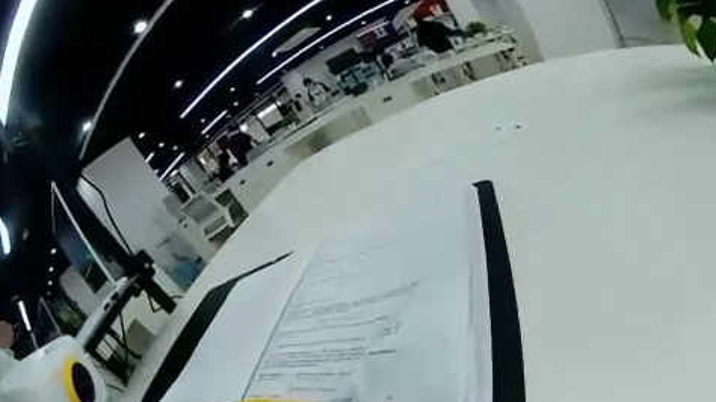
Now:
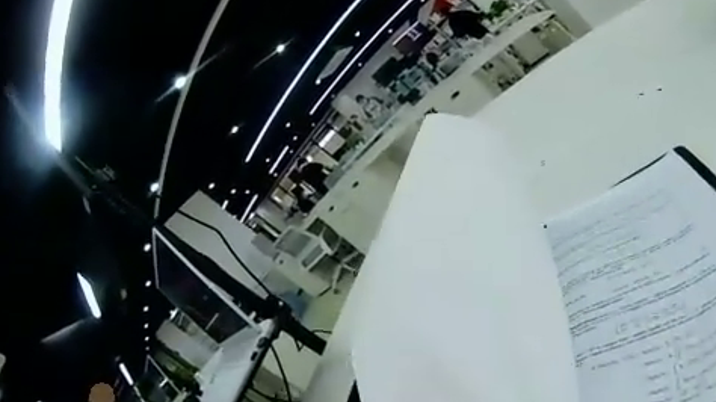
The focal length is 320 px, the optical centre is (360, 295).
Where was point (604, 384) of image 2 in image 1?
[280, 369]
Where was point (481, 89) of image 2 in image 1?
[413, 99]
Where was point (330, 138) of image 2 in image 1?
[269, 111]
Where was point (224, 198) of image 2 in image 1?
[150, 150]
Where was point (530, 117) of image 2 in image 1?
[404, 133]
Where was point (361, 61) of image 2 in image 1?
[324, 44]
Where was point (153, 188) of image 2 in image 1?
[85, 127]
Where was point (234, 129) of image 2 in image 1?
[178, 83]
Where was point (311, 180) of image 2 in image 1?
[235, 150]
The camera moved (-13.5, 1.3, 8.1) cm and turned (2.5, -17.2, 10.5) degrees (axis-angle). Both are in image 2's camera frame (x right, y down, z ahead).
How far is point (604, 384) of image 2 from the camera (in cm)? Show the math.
In image 1: (280, 369)
Lens distortion: too large to triangulate
Estimated depth ≈ 15.5 cm
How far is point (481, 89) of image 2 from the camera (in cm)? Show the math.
In image 1: (413, 99)
Lens distortion: too large to triangulate
Estimated depth ≈ 174.2 cm
